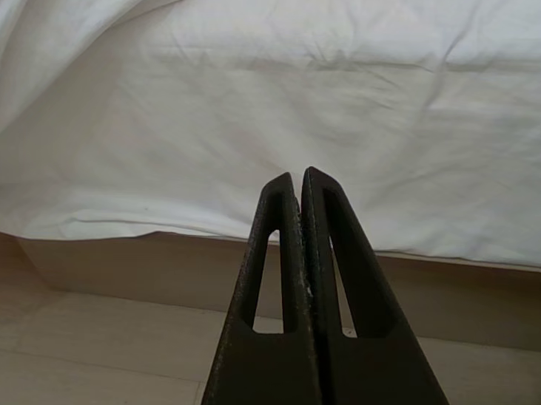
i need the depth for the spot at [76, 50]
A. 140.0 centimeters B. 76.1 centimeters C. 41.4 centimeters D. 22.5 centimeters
C
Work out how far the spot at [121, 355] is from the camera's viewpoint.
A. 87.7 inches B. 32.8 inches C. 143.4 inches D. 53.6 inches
B
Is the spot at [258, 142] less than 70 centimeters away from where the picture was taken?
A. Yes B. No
A
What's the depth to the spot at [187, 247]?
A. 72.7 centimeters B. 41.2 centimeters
A
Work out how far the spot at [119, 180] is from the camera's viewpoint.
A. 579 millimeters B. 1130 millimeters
A
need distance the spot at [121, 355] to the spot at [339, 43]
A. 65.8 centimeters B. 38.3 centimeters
A
